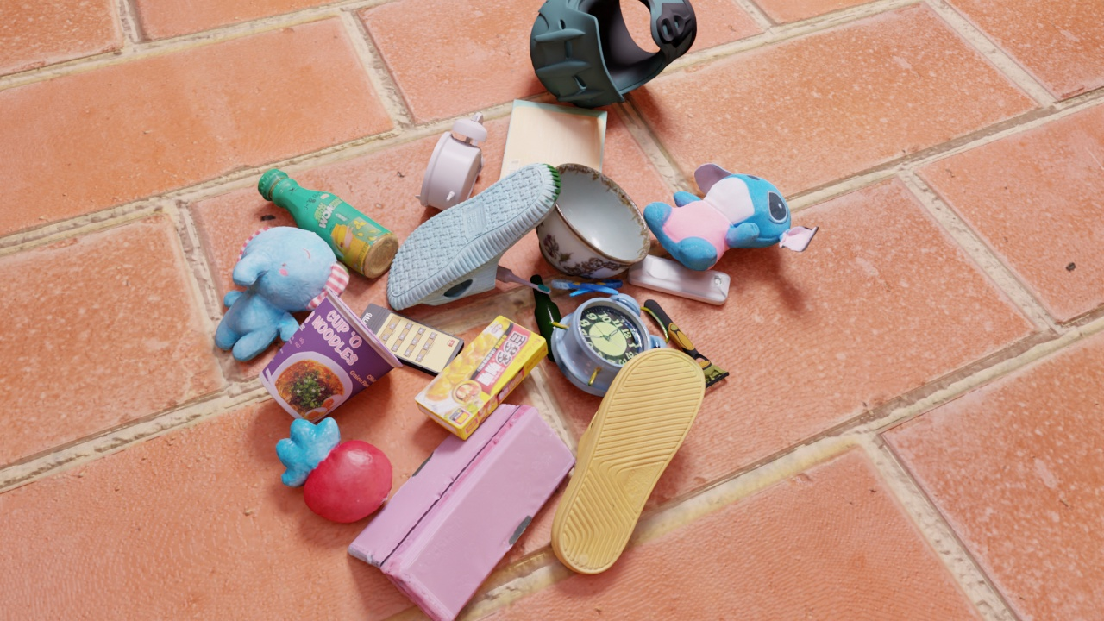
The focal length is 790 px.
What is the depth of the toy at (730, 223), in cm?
104.9
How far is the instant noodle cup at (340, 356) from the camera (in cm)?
89.1
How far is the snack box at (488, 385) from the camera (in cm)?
91.7
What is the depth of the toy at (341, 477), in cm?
85.0
